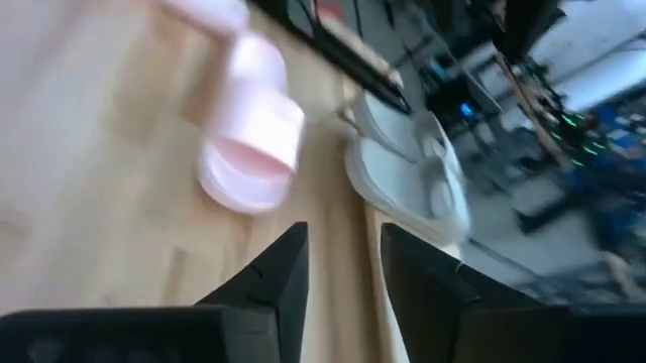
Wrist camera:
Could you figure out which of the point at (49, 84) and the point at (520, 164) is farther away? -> I think the point at (520, 164).
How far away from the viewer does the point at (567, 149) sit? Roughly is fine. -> About 289 cm from the camera.
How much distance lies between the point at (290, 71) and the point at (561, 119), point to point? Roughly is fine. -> Roughly 347 cm.
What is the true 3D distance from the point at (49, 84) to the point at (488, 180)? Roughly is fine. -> 358 cm
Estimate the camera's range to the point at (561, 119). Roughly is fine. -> 306 cm from the camera.
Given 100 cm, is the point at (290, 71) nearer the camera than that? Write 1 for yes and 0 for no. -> 1
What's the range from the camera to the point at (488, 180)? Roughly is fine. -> The point at (488, 180) sits about 329 cm away.
